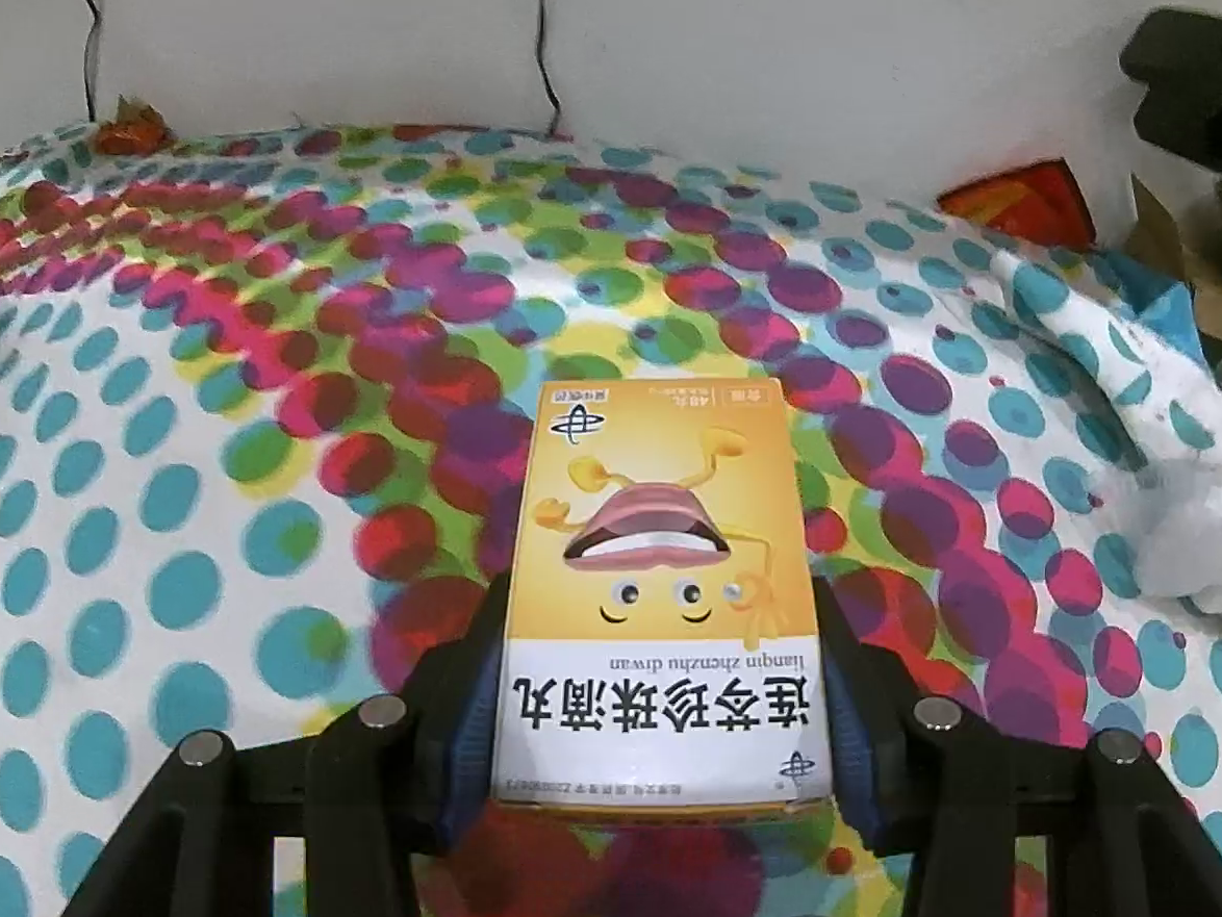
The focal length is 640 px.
Verify: width of the yellow box at 658,592 > 9.7 cm? Answer in JSON.

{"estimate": false}

distance camera the yellow box at 658,592
I need it in centimeters. Answer in JSON.

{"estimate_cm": 10.2}

